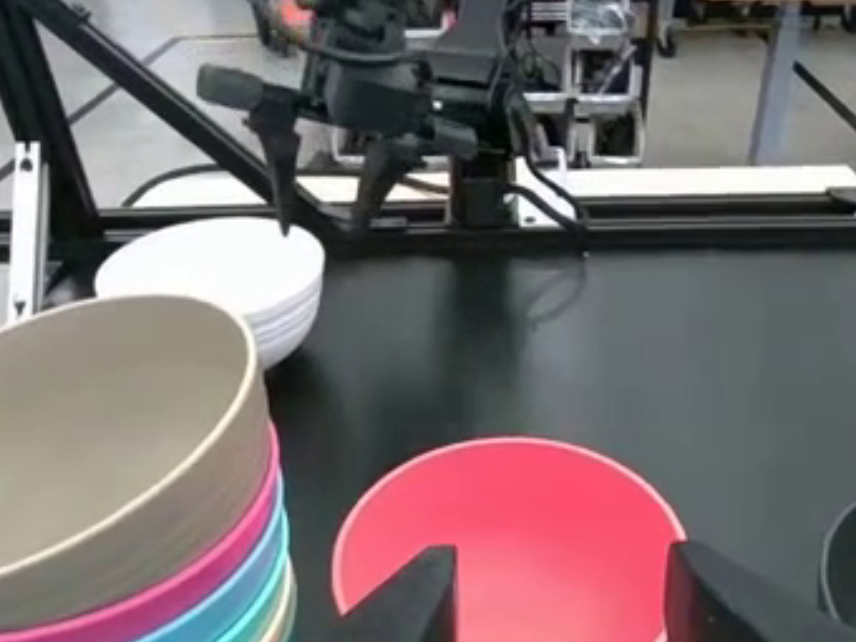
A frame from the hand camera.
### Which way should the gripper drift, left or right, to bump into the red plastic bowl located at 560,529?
Right

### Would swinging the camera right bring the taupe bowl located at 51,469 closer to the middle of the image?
No

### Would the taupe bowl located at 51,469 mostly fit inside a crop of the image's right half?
No

